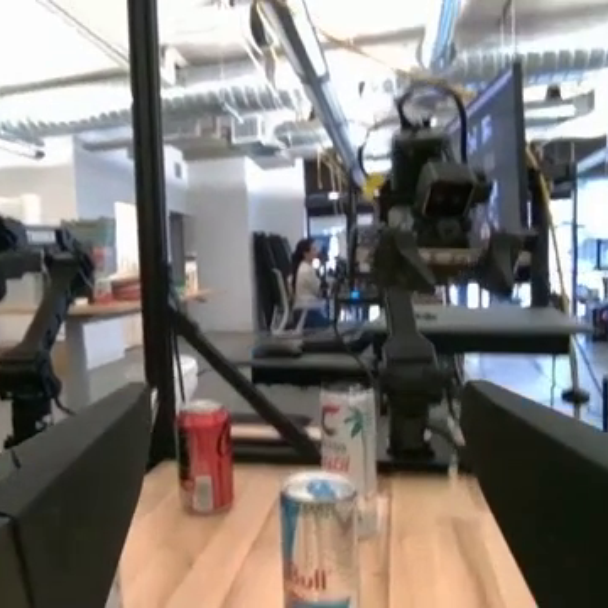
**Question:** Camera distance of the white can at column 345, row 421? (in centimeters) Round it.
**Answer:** 55 centimeters.

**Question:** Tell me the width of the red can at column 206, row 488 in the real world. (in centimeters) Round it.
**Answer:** 6 centimeters.

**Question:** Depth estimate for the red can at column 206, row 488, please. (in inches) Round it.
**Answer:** 24 inches.

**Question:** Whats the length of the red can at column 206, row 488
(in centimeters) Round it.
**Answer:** 13 centimeters.

